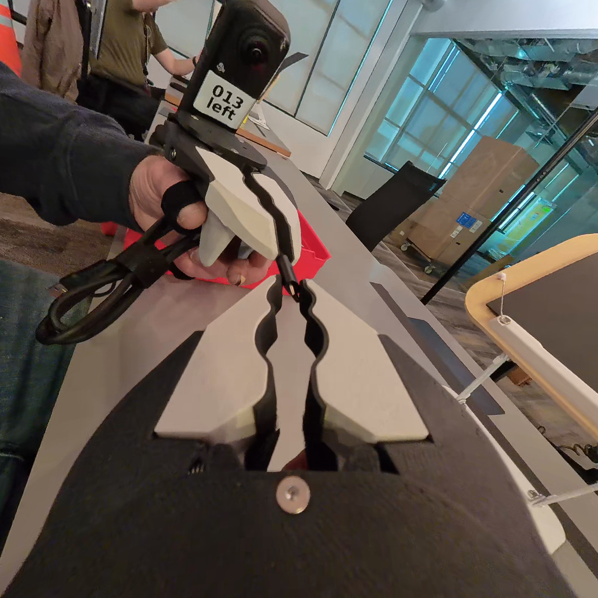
**Question:** hey which is further back, pixel [485, 148] or pixel [19, 100]
**Answer:** pixel [485, 148]

**Question:** Give the depth of pixel [424, 278] relative to the camera. (in feet)
**Answer:** 12.1

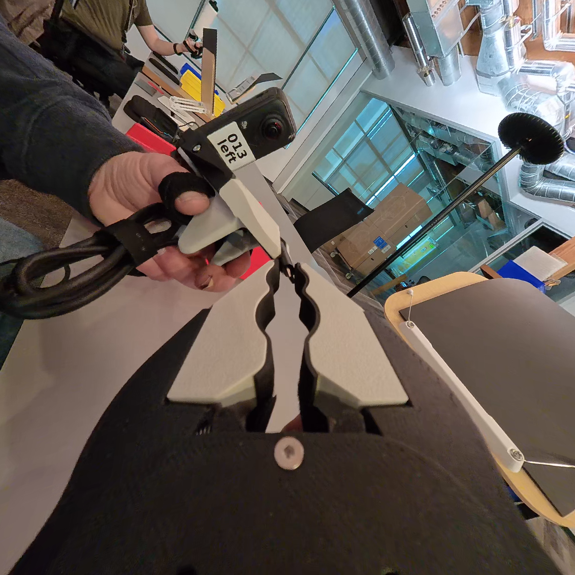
**Question:** hey which is further back, pixel [223, 359] or pixel [252, 4]
**Answer:** pixel [252, 4]

**Question:** Give the depth of pixel [532, 176] relative to the camera. (in feet)
**Answer:** 9.2

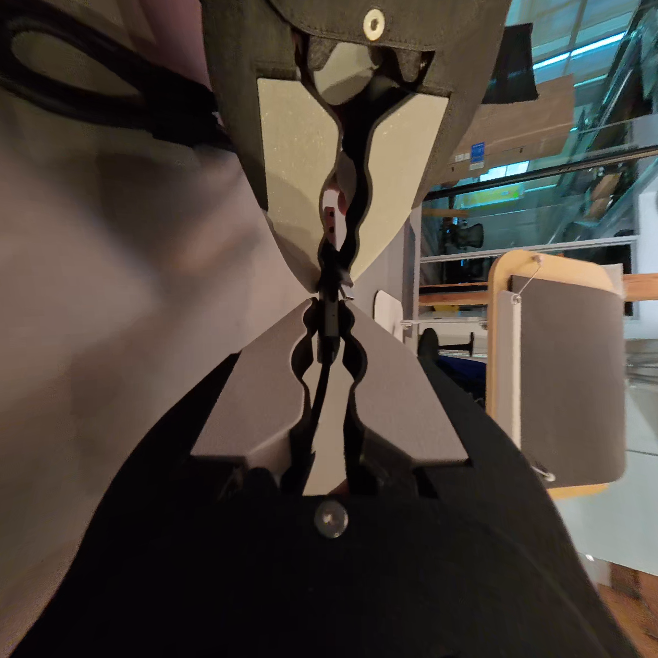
**Question:** hey which is further back, pixel [592, 96] or pixel [634, 159]
**Answer:** pixel [592, 96]

**Question:** Give the depth of pixel [508, 138] relative to the camera. (in feet)
**Answer:** 9.9

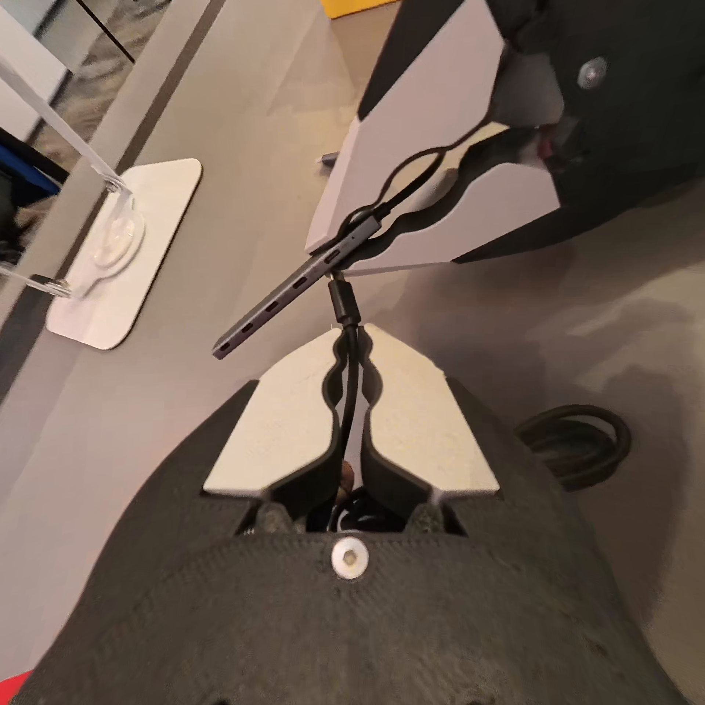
**Question:** hey which is further back, pixel [463, 1] or pixel [631, 279]
**Answer:** pixel [631, 279]

**Question:** Give the depth of pixel [399, 318] relative to the camera. (in feet)
**Answer:** 0.6

